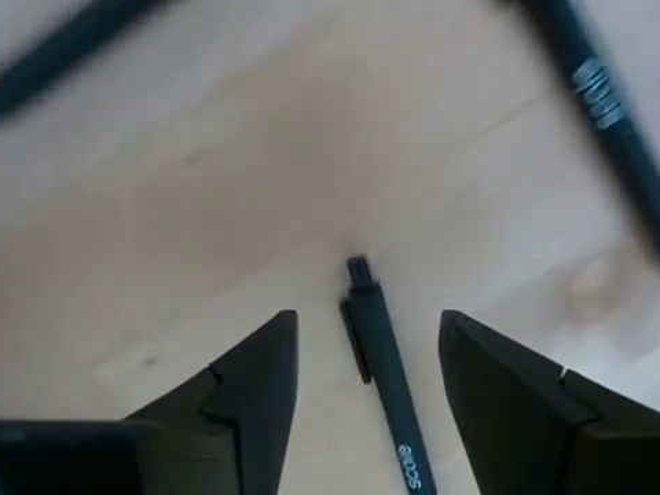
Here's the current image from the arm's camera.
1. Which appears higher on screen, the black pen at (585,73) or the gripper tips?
The black pen at (585,73).
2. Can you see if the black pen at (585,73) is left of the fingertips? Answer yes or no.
No.
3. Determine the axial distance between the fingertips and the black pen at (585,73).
0.032 metres.
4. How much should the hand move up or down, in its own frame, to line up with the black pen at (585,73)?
Up: 0.060 metres.
